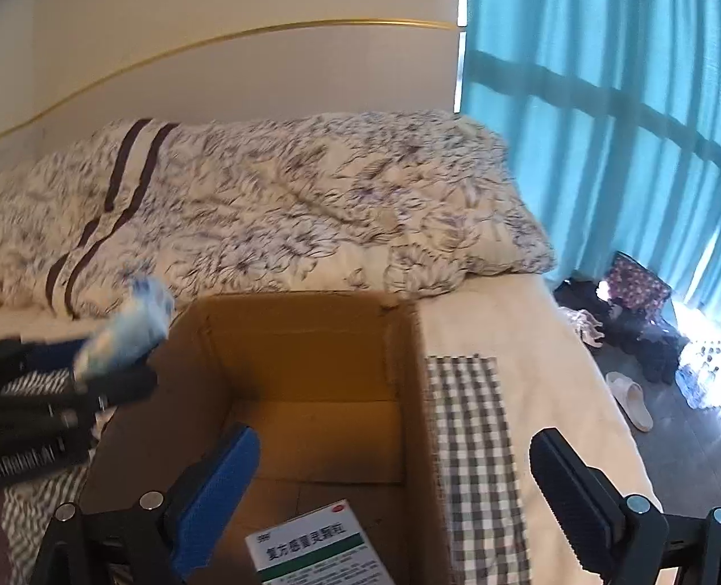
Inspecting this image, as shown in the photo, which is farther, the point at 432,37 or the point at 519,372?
the point at 432,37

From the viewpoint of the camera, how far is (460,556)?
23.0 centimetres

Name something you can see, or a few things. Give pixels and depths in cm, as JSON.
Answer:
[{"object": "box", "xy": [311, 380], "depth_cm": 36.8}]

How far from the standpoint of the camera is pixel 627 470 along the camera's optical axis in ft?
0.877

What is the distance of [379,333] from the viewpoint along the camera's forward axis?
1.078 ft

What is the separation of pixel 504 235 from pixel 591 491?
20.19 inches

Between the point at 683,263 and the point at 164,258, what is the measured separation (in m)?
2.280

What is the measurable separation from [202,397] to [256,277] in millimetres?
251

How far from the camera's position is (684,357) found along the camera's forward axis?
1032mm

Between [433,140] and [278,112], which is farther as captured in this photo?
[278,112]

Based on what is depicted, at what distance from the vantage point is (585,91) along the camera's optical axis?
1.001 metres

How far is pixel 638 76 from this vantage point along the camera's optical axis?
921mm

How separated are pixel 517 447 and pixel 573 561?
0.140 m

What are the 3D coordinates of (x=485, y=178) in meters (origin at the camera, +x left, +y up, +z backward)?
(-0.237, 0.228, -0.628)

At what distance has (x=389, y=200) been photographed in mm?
608

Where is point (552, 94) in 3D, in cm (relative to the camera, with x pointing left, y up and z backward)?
(-70.0, 78.8, -104.2)

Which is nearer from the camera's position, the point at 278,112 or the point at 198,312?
the point at 198,312

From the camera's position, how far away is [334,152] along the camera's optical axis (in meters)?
0.706
